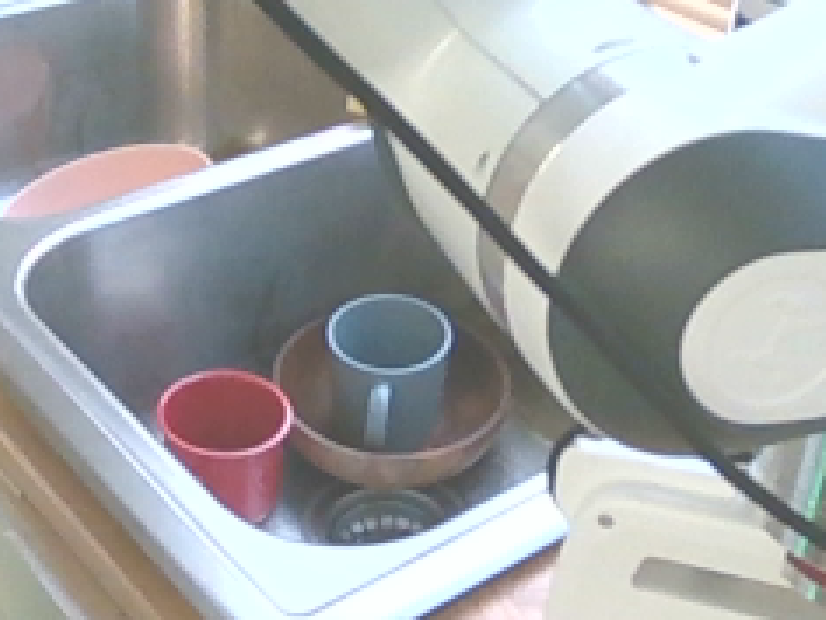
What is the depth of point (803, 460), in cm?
39.2
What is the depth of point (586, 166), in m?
0.319
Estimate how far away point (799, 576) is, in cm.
42.2
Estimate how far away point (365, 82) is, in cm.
40.8
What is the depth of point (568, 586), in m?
0.463
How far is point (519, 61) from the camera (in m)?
0.372
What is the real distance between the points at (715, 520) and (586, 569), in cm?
4.8
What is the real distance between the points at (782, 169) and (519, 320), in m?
0.071
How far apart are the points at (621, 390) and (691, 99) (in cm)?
6.9
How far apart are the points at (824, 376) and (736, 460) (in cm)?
11.4
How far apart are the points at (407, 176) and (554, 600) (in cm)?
15.5
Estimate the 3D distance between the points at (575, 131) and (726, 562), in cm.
17.1
